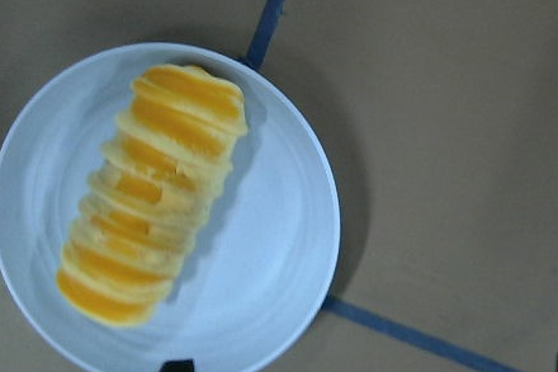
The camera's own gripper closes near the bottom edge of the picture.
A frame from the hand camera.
(1) What's the left-right and up-down distance between where the gripper is pointing and the bread?
Solution: left by 4.2 inches, up by 0.6 inches
(2) Would the gripper still be short of the bread after advancing 2 inches in the direction it points? Reply YES or NO.
Solution: YES
(3) How far must the arm move sideways so the gripper is aligned with the plate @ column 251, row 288?
Solution: left by 2.3 inches
(4) What is the distance between the camera and the plate?
Solution: 13.7 inches
